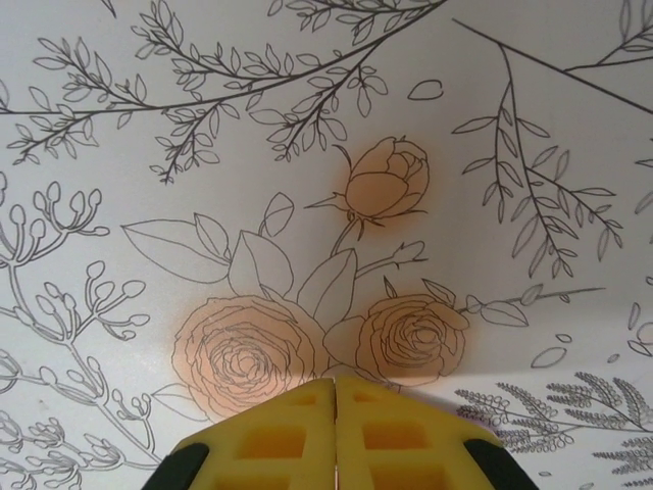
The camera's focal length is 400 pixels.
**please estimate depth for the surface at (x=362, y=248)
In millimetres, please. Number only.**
91

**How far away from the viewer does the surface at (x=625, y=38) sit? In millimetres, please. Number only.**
76

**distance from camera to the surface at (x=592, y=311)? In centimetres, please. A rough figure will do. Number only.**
9

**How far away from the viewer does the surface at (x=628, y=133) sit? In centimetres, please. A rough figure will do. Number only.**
8

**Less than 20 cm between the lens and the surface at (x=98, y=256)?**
yes

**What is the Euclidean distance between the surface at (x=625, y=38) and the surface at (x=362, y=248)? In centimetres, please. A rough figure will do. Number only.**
7

